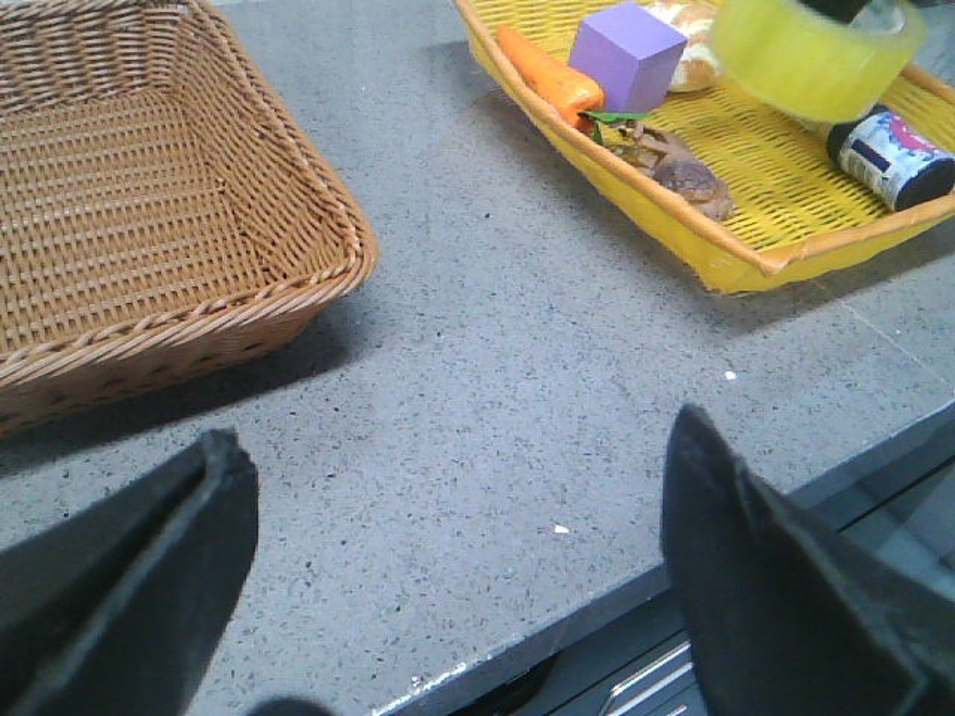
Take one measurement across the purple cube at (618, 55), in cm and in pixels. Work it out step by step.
Real span ≈ 7.8 cm
Edges: (576, 39), (672, 76)
Span in the image = √((672 - 576)² + (76 - 39)²) = 103 px
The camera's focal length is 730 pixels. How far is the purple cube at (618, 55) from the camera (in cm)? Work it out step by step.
Depth = focal length × real span / span in the image = 730 × 7.8 / 103 = 55.3 cm
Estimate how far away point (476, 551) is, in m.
0.298
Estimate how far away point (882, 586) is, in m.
0.071
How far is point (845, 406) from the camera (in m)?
0.375
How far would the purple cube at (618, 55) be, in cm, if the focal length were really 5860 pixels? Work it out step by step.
Depth = focal length × real span / span in the image = 5860 × 7.8 / 103 = 443.8 cm
